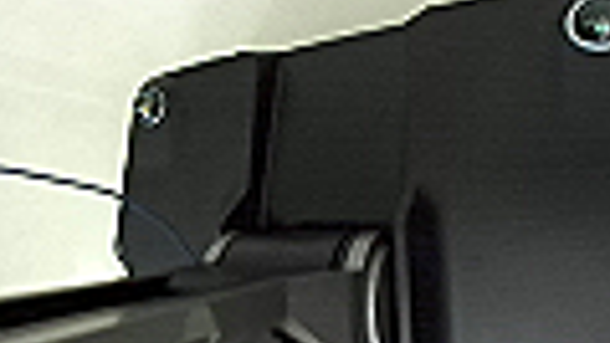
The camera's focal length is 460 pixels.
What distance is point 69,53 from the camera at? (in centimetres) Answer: 117.7
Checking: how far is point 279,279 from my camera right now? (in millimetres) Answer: 326
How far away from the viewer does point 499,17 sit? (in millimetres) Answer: 442
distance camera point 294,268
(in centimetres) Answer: 39.6
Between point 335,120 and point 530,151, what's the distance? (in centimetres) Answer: 22.1
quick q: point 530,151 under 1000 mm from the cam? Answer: yes
